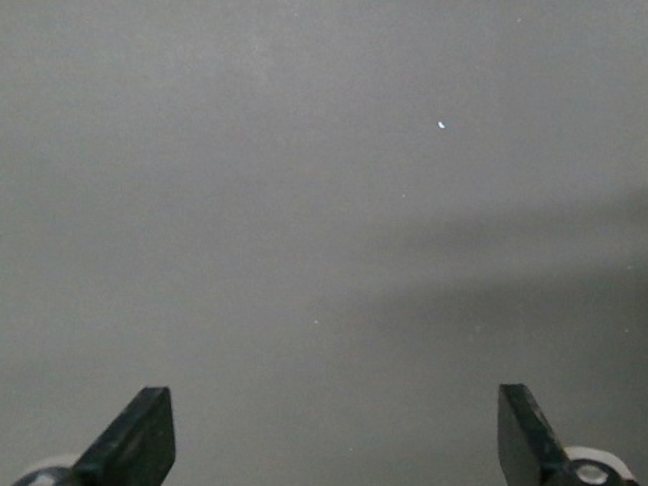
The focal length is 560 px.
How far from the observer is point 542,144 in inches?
19.58

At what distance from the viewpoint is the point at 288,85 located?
50.8 cm

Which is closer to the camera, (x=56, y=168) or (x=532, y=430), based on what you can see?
(x=532, y=430)

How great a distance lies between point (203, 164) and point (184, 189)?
0.030 meters

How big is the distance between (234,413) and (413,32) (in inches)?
16.39

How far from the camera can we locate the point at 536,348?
0.546 meters

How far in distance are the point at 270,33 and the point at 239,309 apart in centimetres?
26.6

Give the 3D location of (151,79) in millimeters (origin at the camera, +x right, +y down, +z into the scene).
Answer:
(-158, -151, 519)

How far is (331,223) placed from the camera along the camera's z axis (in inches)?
21.09

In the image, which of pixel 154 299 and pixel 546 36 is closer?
pixel 546 36

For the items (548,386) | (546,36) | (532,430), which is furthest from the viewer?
(548,386)

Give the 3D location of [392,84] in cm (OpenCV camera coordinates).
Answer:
(6.3, -14.5, 49.8)

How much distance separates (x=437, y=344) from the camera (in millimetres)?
555

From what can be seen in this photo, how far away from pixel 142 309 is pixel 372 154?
0.276 meters

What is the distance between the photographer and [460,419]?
0.571 meters

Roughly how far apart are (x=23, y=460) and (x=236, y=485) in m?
0.227

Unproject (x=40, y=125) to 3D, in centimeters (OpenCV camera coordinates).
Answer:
(-26.6, -11.1, 54.0)

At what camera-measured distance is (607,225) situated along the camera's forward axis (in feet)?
1.670

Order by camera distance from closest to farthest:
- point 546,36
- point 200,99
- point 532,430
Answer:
point 532,430
point 546,36
point 200,99

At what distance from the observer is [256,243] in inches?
21.56

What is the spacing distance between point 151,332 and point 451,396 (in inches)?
12.20

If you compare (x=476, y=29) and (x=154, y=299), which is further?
(x=154, y=299)

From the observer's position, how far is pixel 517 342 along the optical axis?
0.546 metres
